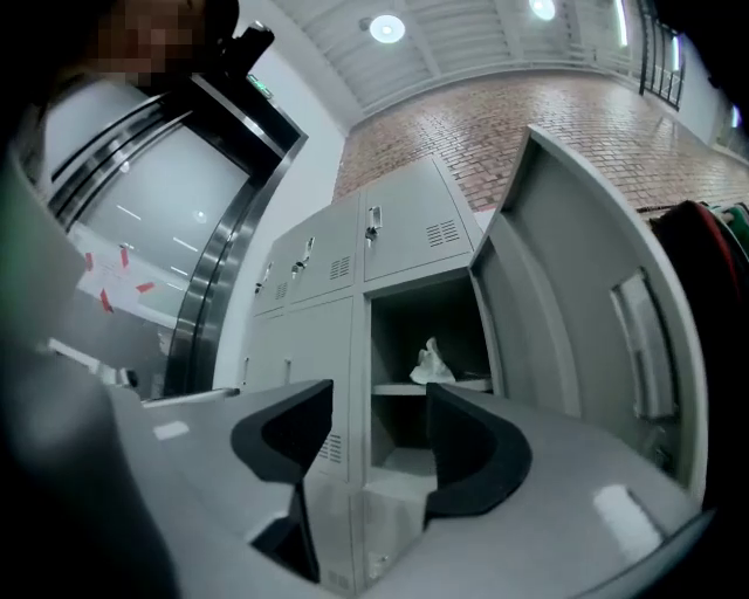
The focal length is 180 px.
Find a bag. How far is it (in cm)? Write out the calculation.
Pixel: (431, 365)
Opposite edges: (409, 376), (442, 360)
Size in the image = √((442 − 409)² + (376 − 360)²) = 37 px
True size ≈ 7.3 cm
Distance from the camera = focal length × true size / size in the image = 180 × 7.3 / 37 = 35.5 cm
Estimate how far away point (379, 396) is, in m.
0.358
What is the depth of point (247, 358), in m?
0.578
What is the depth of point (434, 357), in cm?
33.7
